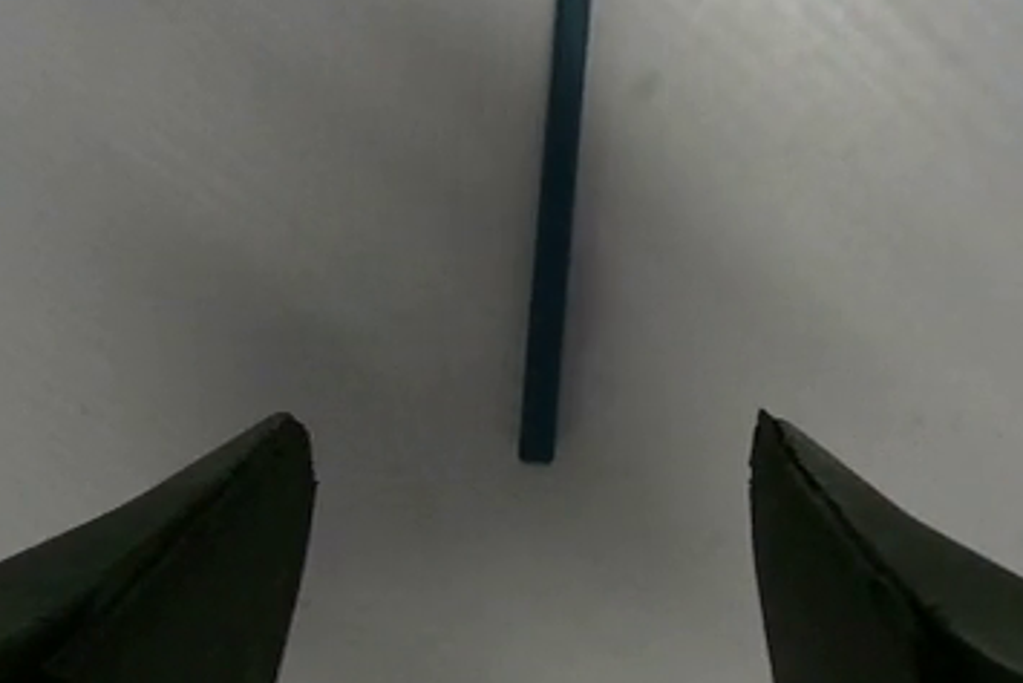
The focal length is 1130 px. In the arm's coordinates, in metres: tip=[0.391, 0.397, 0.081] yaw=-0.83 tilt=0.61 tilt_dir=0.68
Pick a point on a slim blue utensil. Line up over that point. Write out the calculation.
Slim blue utensil: pixel (563, 41)
Spot straight below the gripper: (530, 316)
Offset right in the image ≈ 0.006 m
Offset up in the image ≈ 0.049 m
Image right, in the arm's axes = (cos(yaw), sin(yaw)) = (cos(-0.83), sin(-0.83)) = (0.675, -0.738)
Image up, in the arm's axes = (-sin(yaw), cos(yaw)) = (0.738, 0.675)
Move = offset right * image right + offset up * image up = 0.006 * (0.675, -0.738) + 0.049 * (0.738, 0.675) = (0.040, 0.029) m
Target = tip + move = (0.391, 0.397) + (0.040, 0.029) = (0.431, 0.426) m
Length of the move = sqrt(0.040^2 + 0.029^2) = 0.049 m
Lined up before moving (within 0.02 m)? 0.049 >= 0.02, so no
